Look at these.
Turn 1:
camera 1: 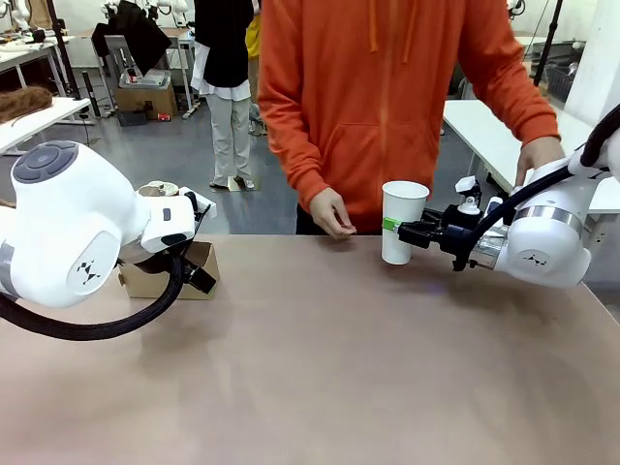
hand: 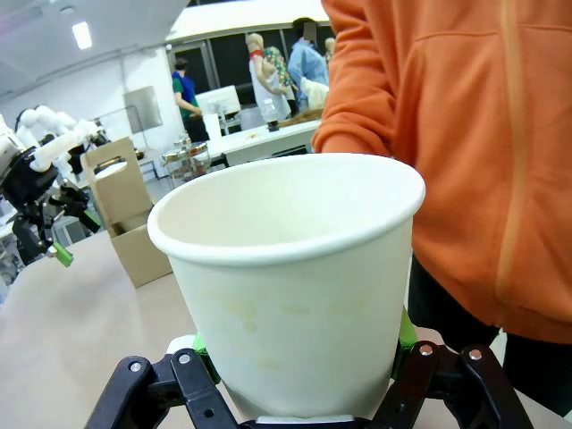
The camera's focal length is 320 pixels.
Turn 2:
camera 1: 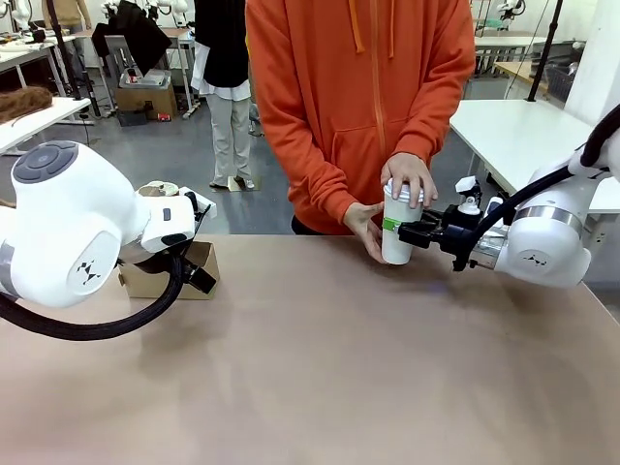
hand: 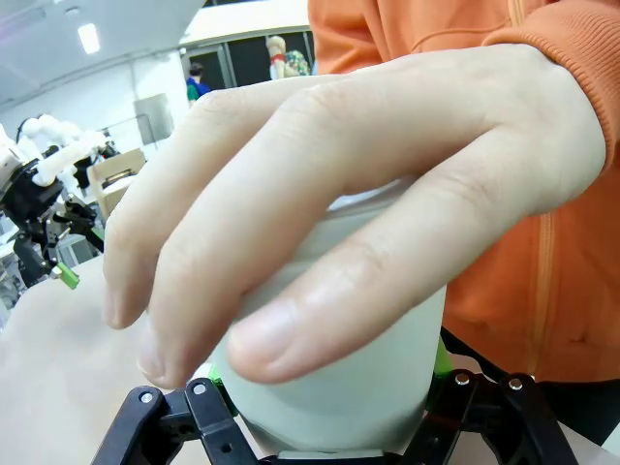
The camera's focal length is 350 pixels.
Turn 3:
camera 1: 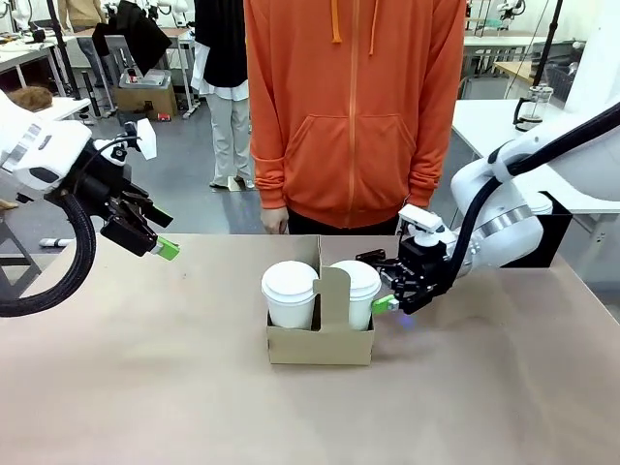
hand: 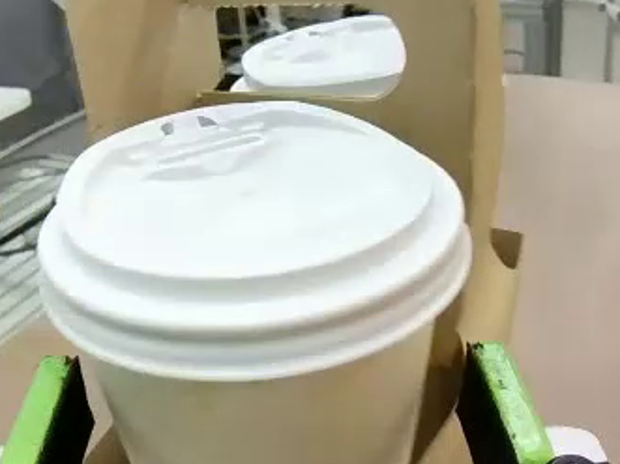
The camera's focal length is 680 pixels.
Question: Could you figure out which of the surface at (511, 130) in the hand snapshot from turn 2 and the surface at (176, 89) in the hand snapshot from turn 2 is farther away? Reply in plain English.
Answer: Looks like the surface at (176, 89) in the hand snapshot from turn 2.

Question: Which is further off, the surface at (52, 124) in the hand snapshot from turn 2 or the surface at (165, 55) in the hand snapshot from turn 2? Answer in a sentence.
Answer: The surface at (165, 55) in the hand snapshot from turn 2 is further away.

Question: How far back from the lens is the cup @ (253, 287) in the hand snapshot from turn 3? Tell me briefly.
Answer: Maybe 0.10 m.

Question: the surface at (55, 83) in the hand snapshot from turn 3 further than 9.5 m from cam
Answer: no

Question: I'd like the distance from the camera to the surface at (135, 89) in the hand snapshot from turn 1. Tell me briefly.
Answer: Close to 5.36 m.

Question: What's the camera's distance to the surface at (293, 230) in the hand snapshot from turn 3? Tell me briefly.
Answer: Close to 0.11 m.

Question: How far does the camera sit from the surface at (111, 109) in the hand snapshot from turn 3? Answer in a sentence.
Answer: The depth is 0.19 m.

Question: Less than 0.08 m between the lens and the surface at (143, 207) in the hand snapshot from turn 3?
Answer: no

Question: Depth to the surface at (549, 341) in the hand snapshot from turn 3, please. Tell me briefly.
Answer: Depth: 0.35 m.

